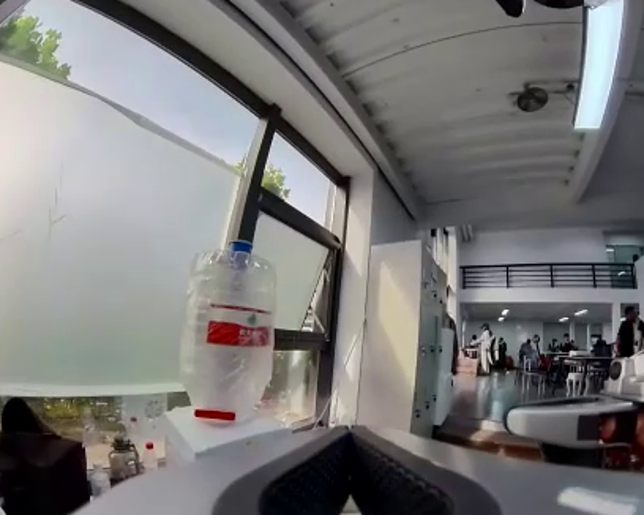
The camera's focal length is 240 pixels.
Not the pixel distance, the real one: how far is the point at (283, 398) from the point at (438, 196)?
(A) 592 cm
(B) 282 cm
B
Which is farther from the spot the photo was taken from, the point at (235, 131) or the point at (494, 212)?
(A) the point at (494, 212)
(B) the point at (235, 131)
A
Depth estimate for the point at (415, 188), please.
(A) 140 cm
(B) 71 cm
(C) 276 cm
C
